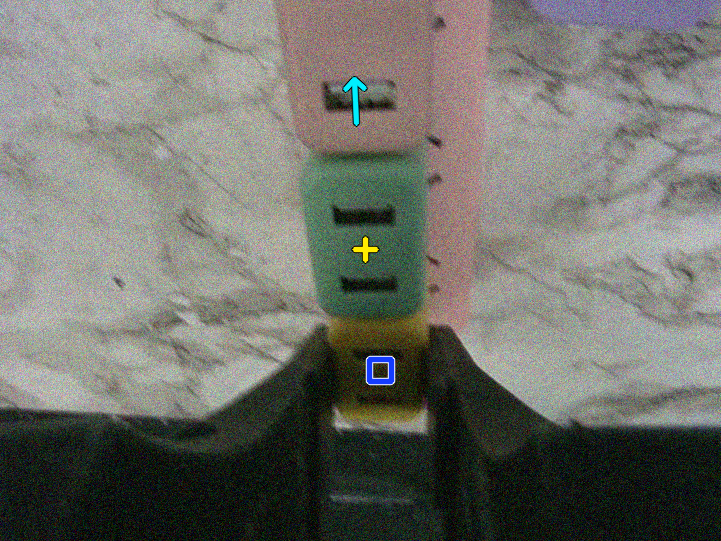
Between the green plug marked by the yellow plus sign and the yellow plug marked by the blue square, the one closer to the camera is the green plug.
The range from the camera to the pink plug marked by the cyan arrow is 82mm.
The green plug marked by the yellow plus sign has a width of 24mm.
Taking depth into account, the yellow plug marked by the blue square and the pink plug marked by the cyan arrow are 73mm apart.
